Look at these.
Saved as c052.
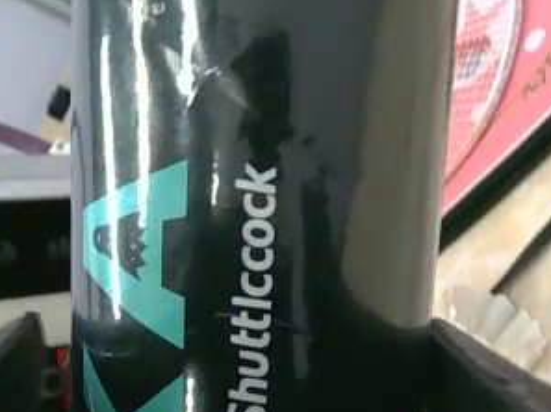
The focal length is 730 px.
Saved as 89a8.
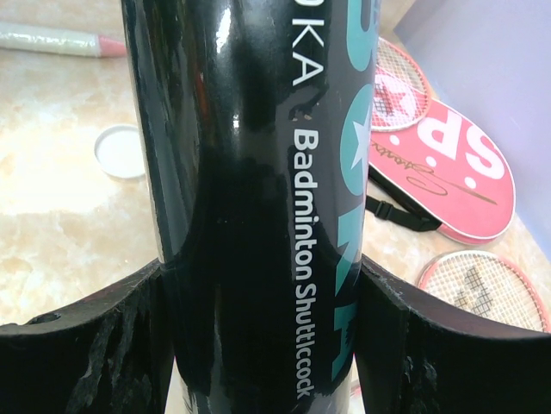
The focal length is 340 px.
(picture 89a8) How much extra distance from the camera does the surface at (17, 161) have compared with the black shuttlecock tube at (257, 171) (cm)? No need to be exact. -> 25 cm
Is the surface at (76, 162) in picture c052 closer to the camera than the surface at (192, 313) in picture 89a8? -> no
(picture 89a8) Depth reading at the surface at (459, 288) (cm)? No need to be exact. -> 45 cm
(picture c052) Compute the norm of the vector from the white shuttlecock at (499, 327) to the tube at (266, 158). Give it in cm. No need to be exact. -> 39 cm
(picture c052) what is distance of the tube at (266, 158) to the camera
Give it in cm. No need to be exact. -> 10 cm
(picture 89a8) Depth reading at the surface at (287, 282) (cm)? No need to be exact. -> 9 cm
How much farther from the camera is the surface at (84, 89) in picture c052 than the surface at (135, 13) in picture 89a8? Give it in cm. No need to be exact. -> 4 cm
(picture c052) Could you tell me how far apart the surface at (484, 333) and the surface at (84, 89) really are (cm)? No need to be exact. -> 40 cm
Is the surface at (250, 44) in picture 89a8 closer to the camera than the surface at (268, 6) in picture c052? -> yes
